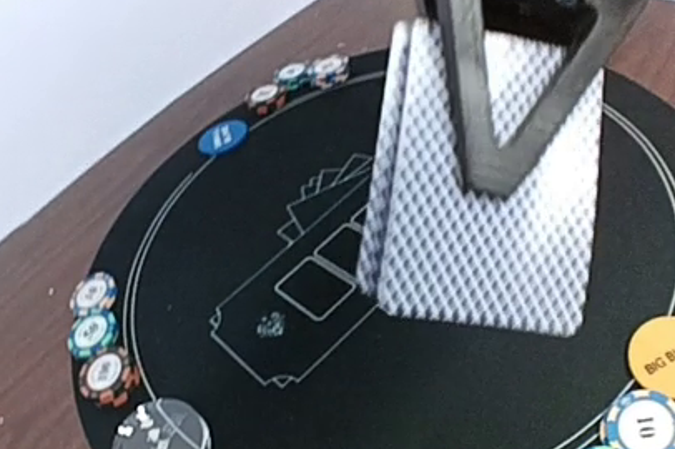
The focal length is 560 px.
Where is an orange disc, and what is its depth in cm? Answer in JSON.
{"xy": [672, 350], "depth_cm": 23.6}
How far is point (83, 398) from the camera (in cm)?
34.0
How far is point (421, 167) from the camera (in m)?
0.155
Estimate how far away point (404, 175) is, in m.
0.155
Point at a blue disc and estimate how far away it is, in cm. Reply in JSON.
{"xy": [221, 138], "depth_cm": 50.9}
